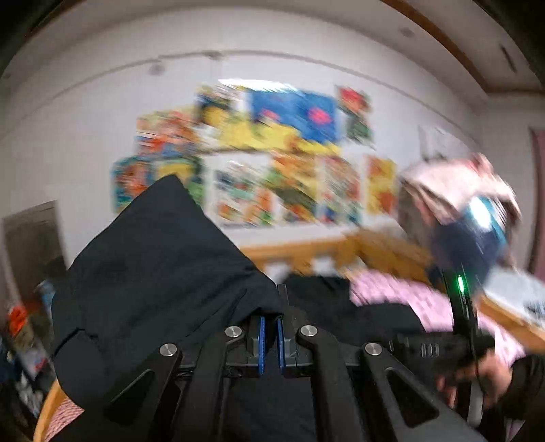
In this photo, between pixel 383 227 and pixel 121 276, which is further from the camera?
pixel 383 227

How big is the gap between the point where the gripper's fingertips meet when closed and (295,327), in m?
0.056

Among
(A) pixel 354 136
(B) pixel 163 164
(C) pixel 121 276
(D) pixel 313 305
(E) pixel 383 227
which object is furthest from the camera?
(E) pixel 383 227

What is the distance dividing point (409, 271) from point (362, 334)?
1.743 ft

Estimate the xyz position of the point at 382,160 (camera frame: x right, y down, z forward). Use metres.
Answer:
(0.678, -0.458, 1.081)

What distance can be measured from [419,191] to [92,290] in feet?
2.648

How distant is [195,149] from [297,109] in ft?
1.724

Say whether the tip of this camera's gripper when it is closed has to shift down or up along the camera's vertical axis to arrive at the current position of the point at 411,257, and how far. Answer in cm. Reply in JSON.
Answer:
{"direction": "down", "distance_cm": 5.2}

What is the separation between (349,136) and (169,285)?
1161mm

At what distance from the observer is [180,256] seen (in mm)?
131

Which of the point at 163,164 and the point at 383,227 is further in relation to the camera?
the point at 383,227

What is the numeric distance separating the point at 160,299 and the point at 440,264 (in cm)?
73.1

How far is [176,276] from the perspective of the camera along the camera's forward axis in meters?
0.123

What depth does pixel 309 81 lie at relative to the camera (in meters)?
0.874

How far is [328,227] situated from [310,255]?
7.44 inches

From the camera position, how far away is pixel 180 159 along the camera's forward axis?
846mm

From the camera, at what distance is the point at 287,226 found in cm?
103.9

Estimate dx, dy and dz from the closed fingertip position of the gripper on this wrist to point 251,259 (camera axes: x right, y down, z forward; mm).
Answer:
(-80, 72, 844)

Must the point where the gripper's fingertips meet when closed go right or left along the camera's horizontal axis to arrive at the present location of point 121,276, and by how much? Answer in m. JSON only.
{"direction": "left", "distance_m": 0.101}

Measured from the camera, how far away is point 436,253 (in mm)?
531

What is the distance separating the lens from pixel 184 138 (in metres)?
0.826

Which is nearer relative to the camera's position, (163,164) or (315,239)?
(163,164)

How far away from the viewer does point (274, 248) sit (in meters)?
0.989

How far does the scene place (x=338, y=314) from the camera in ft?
1.384

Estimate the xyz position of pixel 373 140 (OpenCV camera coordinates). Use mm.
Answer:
(610, -561, 1035)

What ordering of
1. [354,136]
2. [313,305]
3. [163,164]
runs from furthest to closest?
[354,136], [163,164], [313,305]

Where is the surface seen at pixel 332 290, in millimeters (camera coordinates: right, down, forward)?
(150, 130, 478)
